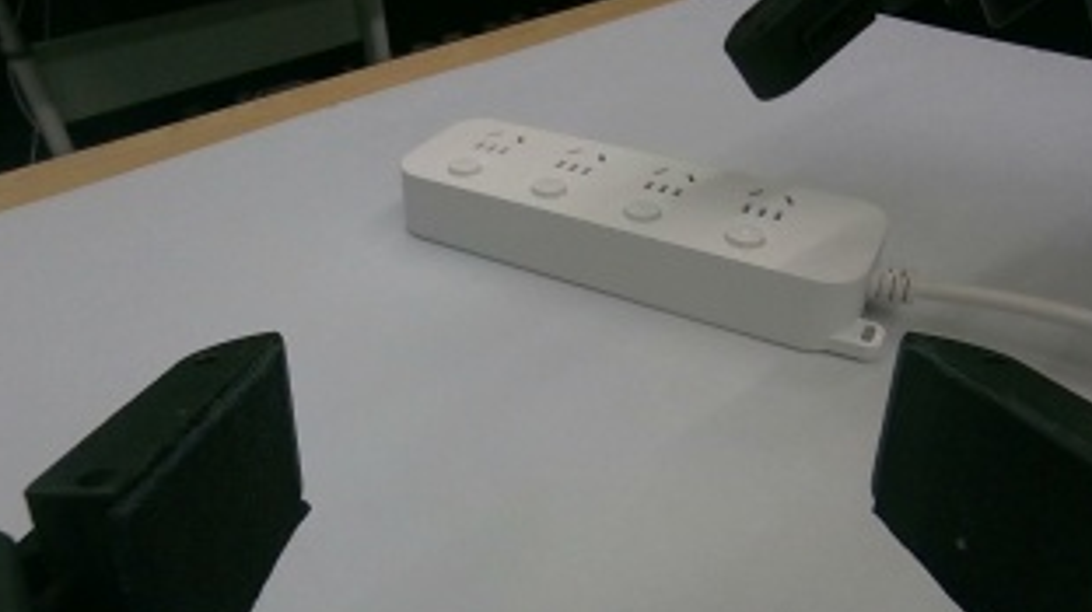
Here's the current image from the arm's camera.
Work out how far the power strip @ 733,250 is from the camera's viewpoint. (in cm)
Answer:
~28.6 cm
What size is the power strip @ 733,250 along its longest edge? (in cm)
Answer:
~19.8 cm
